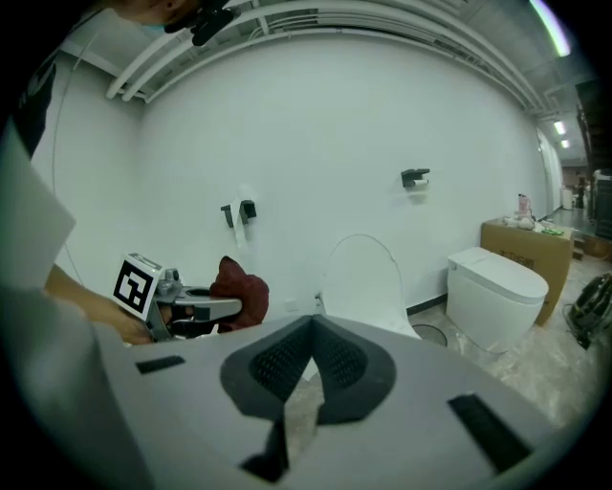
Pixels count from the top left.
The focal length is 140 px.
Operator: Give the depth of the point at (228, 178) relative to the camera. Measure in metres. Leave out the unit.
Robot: 0.825
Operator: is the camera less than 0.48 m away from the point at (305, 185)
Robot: no
